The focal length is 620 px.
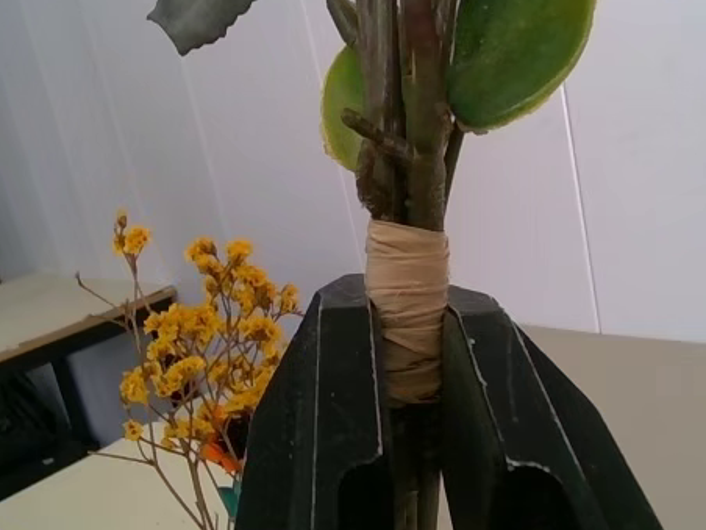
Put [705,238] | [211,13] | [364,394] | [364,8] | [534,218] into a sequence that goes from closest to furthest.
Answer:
[364,394] → [364,8] → [211,13] → [705,238] → [534,218]

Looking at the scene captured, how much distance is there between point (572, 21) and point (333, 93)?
0.035 m

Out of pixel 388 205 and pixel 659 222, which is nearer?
pixel 388 205

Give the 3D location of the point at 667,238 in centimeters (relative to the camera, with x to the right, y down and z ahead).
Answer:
(33.3, -2.8, 65.4)

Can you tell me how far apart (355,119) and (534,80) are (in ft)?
0.081

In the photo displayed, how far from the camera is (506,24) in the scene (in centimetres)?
8.2

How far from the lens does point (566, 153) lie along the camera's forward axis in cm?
70.1

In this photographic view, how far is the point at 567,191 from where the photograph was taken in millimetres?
716

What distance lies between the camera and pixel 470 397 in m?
0.069

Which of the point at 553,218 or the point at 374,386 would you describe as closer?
the point at 374,386

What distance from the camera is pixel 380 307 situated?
0.083 metres

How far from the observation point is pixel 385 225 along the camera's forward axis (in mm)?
83

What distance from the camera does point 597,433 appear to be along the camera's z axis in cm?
6.6

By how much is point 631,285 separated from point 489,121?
686mm

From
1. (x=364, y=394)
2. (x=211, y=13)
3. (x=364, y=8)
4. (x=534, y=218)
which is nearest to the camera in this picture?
(x=364, y=394)

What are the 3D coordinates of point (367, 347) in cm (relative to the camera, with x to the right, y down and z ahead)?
(0.2, 1.0, 7.2)

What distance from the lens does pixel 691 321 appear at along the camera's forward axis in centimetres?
66.7

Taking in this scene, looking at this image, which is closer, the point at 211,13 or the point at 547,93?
the point at 547,93

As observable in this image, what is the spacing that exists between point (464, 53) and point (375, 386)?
0.047m

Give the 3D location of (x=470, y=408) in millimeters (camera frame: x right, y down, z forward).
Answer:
(13, 16, 69)

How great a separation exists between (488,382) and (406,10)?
0.050 m

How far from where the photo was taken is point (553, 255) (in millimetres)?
758

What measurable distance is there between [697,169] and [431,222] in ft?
2.060
